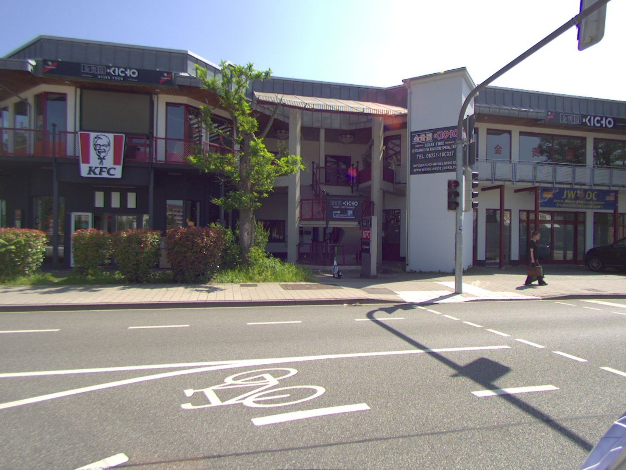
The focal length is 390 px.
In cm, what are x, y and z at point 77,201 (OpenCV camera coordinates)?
(-943, -130, 1558)

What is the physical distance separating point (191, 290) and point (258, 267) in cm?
283

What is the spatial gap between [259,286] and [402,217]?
12.5m

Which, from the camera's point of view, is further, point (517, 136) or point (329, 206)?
point (517, 136)

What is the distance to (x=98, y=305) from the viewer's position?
807 cm

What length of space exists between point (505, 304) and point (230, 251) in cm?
812

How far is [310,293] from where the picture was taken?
982 centimetres

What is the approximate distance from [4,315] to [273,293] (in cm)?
527

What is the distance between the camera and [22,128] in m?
16.6

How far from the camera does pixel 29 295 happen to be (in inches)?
343

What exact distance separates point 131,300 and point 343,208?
33.2ft

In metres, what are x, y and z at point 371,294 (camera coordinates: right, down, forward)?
(1.48, 1.44, 9.77)

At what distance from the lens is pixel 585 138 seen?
69.3ft

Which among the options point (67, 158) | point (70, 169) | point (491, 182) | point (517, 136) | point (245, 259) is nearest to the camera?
point (245, 259)

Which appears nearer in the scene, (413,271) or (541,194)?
(413,271)

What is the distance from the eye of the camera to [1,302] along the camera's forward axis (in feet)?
26.0

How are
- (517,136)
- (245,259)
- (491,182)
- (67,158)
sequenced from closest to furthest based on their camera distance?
(245,259)
(67,158)
(491,182)
(517,136)

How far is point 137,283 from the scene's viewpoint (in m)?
10.8

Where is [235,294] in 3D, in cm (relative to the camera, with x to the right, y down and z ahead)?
(-186, 137, 937)

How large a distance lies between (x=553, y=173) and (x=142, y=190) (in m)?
18.7

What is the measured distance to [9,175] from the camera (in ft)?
55.5

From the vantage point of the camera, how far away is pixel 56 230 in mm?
14114

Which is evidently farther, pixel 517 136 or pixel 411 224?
pixel 517 136
